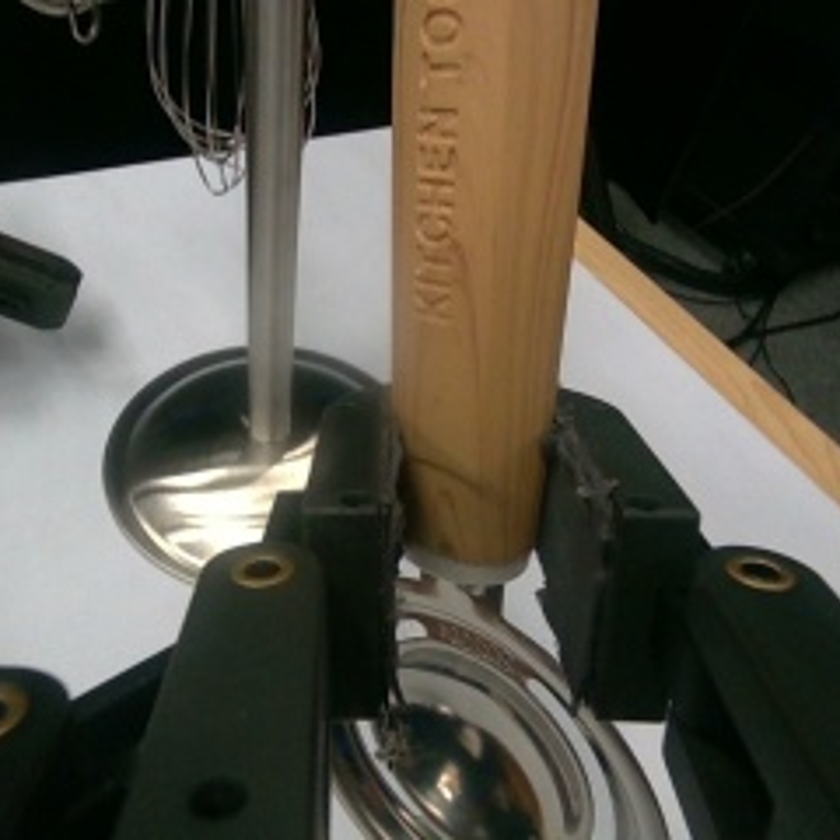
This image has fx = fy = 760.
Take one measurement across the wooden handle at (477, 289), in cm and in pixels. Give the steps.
True size ≈ 2.0 cm
Opposite edges: (393, 286), (564, 293)
Size in the image = √((564 - 393)² + (293 - 286)²) = 171 px
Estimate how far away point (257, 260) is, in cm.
26.8
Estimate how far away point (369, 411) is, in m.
0.099
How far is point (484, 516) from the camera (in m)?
0.097
